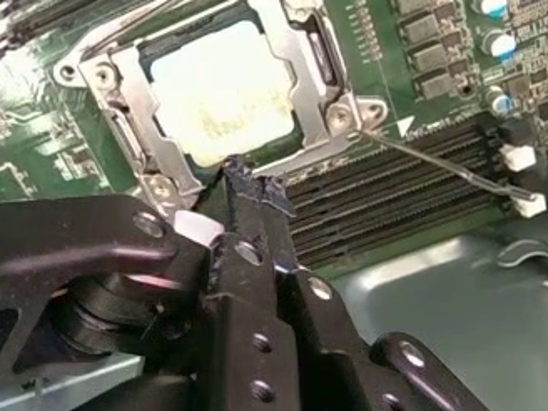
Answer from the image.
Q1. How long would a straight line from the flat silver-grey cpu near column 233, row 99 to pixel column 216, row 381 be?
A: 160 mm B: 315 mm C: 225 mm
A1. A

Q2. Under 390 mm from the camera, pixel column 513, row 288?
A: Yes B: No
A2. A

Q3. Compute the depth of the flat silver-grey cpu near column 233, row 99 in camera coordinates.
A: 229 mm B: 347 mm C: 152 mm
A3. A

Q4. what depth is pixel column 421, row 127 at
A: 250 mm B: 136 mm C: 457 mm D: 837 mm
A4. A

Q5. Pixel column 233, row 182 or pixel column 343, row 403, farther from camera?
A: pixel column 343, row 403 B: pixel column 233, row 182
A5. B

